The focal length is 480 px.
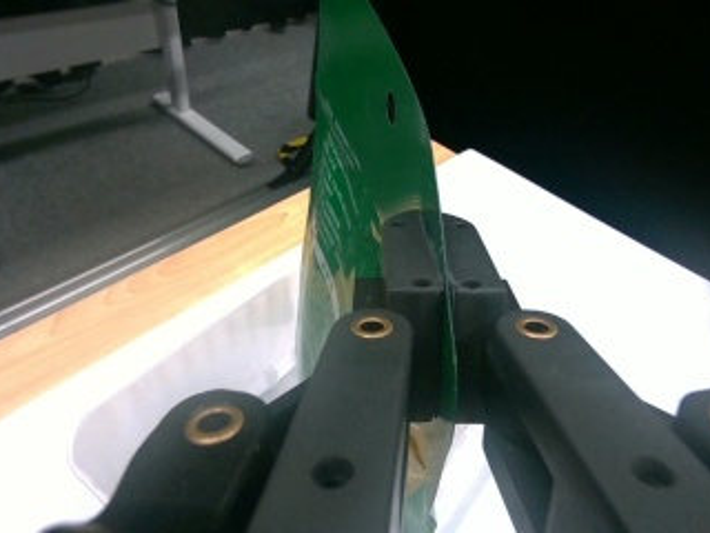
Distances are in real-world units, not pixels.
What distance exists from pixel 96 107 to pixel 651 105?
5.837 feet

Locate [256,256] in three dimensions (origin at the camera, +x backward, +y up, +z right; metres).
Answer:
(-0.443, 0.009, -0.088)

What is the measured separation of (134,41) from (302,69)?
2.769 ft

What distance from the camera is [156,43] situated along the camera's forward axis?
160.0cm

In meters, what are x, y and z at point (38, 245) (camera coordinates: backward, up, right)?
(-1.297, 0.054, -0.808)

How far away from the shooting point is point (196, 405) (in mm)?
64

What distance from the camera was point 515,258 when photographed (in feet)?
1.53

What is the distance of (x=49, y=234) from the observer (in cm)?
132.9

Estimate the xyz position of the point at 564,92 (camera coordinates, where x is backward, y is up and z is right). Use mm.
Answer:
(-842, 316, 380)

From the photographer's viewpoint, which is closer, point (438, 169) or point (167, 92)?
point (438, 169)

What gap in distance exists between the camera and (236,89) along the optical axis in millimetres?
2017

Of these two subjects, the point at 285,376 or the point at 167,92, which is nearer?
the point at 285,376

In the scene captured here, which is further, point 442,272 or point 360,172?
point 360,172

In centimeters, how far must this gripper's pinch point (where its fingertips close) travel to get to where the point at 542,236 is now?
42.9

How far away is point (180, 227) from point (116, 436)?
1232mm

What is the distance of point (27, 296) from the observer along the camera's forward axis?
1185 mm

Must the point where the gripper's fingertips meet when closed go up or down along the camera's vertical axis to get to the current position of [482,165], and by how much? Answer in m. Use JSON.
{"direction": "up", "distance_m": 0.126}

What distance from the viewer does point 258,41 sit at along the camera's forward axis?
94.40 inches

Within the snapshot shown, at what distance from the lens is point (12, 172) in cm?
148.3

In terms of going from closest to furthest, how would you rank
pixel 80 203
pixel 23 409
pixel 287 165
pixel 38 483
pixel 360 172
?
pixel 360 172
pixel 38 483
pixel 23 409
pixel 80 203
pixel 287 165

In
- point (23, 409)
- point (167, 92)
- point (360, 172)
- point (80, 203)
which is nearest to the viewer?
point (360, 172)

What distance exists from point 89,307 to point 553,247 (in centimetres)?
42.7

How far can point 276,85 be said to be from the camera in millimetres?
2087

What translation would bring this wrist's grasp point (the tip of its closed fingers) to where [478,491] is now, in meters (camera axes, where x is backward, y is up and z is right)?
(-0.192, -0.143, 0.061)

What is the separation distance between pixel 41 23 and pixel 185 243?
0.69 m

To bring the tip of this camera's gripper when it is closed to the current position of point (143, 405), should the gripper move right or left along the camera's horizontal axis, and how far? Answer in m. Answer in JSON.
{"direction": "left", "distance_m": 0.123}

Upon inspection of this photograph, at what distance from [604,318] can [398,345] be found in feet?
1.36
